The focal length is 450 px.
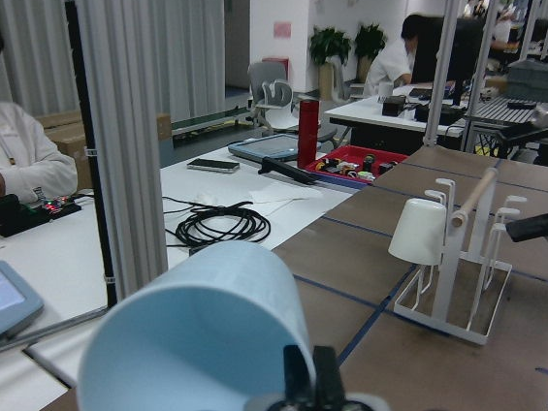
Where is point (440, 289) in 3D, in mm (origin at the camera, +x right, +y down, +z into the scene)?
(222, 112, 594)

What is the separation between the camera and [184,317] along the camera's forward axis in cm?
19.8

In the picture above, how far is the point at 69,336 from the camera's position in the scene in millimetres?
688

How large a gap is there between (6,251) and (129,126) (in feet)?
2.33

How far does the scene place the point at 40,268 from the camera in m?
0.94

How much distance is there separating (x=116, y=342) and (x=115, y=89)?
375mm

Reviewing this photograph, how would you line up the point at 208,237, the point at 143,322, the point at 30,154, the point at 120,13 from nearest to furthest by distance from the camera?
1. the point at 143,322
2. the point at 120,13
3. the point at 208,237
4. the point at 30,154

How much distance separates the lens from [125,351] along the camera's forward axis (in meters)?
0.17

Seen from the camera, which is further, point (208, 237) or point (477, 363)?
point (208, 237)

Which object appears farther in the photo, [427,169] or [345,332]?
[427,169]

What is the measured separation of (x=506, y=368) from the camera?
1.822ft

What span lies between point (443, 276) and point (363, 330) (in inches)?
5.20

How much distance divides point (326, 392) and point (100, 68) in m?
0.43

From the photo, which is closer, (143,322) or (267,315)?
(143,322)

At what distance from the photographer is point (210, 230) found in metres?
1.09

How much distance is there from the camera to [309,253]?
83.9 cm

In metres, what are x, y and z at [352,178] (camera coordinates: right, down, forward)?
(0.241, -0.082, 1.378)

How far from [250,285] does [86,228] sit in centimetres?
109.8

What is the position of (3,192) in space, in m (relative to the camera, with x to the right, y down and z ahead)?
(-0.732, -0.035, 1.227)

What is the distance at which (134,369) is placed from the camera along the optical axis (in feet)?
0.56

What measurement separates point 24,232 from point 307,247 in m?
0.74

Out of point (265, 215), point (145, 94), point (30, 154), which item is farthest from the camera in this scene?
point (30, 154)

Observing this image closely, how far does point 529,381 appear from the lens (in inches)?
21.02
